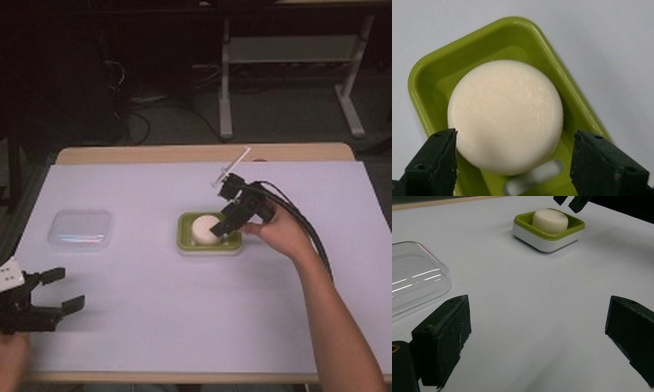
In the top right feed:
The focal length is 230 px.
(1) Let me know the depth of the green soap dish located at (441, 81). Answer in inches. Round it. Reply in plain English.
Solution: Close to 6 in.
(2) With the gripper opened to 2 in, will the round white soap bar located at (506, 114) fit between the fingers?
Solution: no
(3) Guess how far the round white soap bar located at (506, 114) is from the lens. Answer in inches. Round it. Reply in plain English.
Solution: It's about 5 in away.
